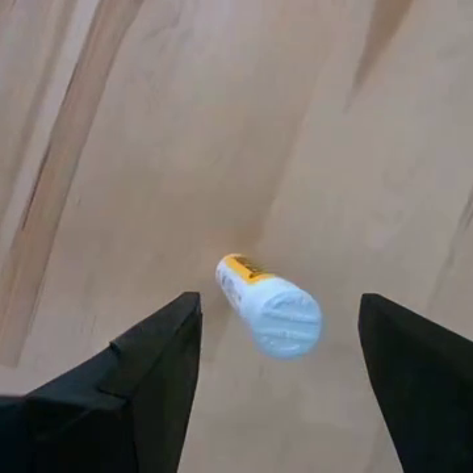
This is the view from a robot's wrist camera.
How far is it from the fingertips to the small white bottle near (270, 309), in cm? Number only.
0.5
